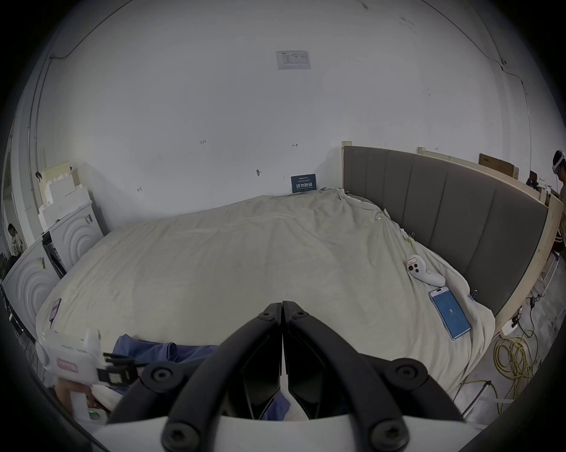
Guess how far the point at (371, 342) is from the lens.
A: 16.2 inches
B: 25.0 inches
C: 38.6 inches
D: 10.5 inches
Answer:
D
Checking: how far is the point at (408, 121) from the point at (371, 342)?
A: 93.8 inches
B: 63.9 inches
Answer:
B
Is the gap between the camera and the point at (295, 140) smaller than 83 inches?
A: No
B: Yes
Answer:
B
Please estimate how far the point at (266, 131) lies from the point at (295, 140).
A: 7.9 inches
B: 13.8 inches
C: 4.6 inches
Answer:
A
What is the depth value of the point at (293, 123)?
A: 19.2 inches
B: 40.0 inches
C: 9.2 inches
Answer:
B
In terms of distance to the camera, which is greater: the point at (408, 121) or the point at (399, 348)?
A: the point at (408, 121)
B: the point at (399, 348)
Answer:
A
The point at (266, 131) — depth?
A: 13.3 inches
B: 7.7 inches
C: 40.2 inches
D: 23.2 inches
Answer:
C
